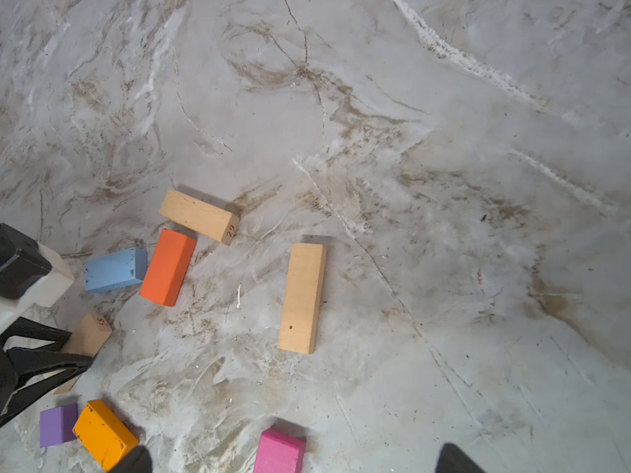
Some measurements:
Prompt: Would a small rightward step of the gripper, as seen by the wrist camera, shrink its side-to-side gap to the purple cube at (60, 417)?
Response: no

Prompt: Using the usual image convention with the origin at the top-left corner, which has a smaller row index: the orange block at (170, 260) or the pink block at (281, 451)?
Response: the orange block

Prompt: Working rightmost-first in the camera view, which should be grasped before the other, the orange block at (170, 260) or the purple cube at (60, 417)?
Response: the orange block

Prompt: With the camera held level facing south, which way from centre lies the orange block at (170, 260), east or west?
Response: east

